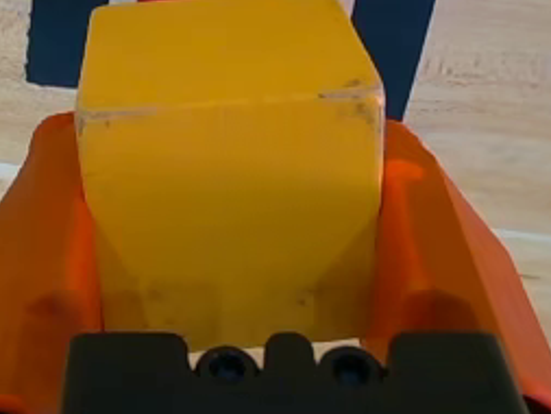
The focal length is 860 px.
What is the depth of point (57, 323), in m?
0.098
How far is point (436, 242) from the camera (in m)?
0.107
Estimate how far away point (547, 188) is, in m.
0.236
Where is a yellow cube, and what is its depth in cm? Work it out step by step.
Location: (227, 112)
Endpoints: (83, 181), (383, 160)
Size in the image = sqrt((383 - 83)**2 + (181 - 160)**2) = 301 px
Physical size ~ 4.0 cm
Distance = focal length * physical size / size in the image = 860 * 4.0 / 301 = 11.4 cm
